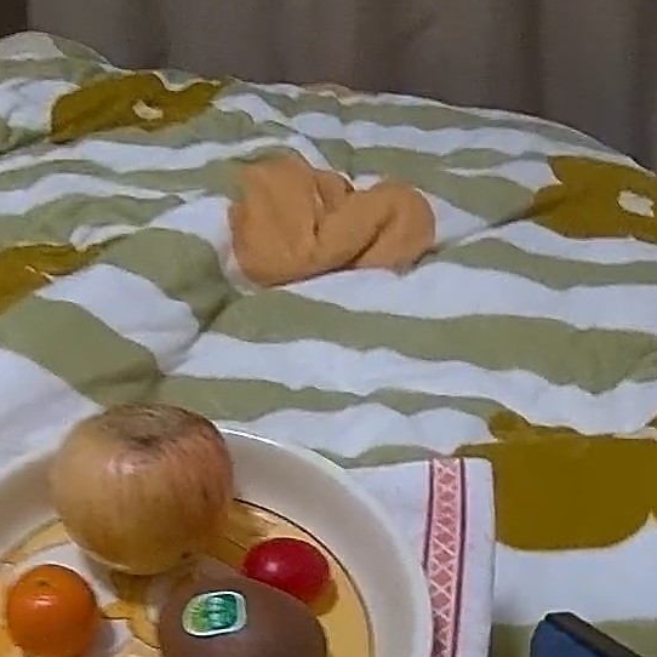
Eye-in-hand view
Operator: How wide must the gripper open to fit around the apple? (in metres)
Robot: 0.070 m
Operator: Find the depth of the red cherry tomato. (in metres)
Robot: 0.350 m
Operator: Can you measure the kiwi at (247,653) to the plate at (380,533)? (in metres)
Robot: 0.086 m
Operator: Depth-wise, which is further back, the kiwi or the plate?
Robot: The plate
Operator: what is distance between the apple at (146,489) and the red cherry tomato at (287,569)
(in metres)
Robot: 0.064 m
Operator: Compute the depth of the apple in camera coordinates. (in metres)
Robot: 0.335 m
